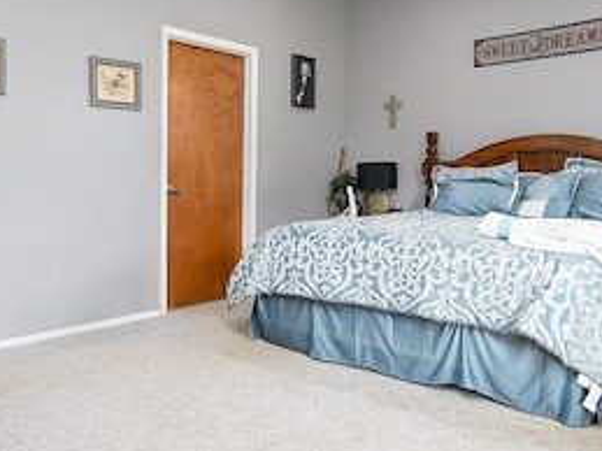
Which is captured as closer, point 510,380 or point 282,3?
point 510,380

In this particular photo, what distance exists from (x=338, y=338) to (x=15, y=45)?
2.52m

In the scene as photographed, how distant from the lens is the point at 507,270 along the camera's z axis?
254 cm

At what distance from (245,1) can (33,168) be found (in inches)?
86.3

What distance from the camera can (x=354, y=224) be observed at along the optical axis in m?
3.46

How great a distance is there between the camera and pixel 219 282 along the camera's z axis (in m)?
4.91

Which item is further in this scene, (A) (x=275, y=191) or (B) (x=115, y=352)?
(A) (x=275, y=191)

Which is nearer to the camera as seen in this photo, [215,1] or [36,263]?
[36,263]

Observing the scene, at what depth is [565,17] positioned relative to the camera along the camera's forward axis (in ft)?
14.3

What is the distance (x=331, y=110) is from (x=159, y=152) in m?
2.00

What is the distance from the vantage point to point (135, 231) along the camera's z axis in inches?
167

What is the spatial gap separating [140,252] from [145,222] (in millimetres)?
214

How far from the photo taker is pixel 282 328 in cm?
349

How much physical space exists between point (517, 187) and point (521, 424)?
219cm

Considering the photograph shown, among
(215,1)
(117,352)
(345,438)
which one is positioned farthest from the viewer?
(215,1)

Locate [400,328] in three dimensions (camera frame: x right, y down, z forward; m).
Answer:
(0.50, 0.51, 2.98)

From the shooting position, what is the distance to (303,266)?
3.29 m

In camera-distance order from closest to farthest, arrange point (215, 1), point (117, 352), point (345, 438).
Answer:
point (345, 438)
point (117, 352)
point (215, 1)

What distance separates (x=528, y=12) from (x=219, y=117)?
2.57 m

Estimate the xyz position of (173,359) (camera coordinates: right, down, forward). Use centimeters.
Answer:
(-68, 72, 332)

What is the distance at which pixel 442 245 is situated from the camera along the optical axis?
2818 millimetres

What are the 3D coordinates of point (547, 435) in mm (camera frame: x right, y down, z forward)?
(954, 804, 2302)

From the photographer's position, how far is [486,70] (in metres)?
4.84
